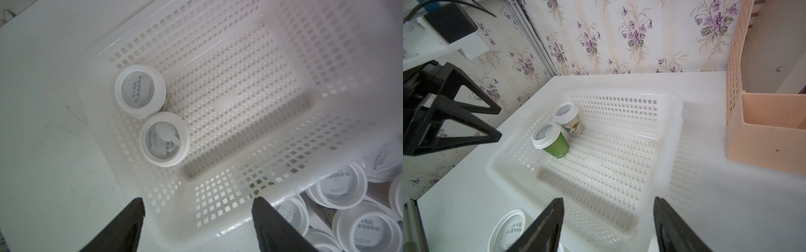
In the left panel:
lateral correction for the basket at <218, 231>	right
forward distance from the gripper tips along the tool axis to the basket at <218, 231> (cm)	3.3
